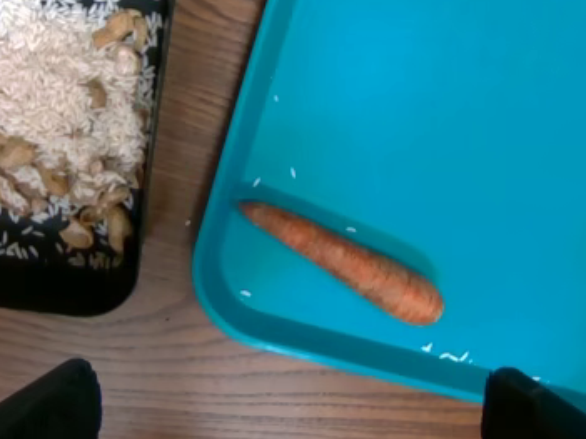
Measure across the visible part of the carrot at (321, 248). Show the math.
Actual span ≈ 12.2 cm
Edge pixels: (241, 204), (439, 314)
Span in the image = √((439 − 241)² + (314 − 204)²) = 227 px
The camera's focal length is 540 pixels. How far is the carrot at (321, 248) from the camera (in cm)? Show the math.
Distance = focal length × actual span ÷ span in the image = 540 × 12.2 ÷ 227 = 29.0 cm
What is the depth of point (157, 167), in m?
0.286
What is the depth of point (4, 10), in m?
0.257
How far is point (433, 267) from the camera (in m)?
0.311
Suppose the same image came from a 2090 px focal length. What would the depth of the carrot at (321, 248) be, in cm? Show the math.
Distance = focal length × actual span ÷ span in the image = 2090 × 12.2 ÷ 227 = 112.3 cm
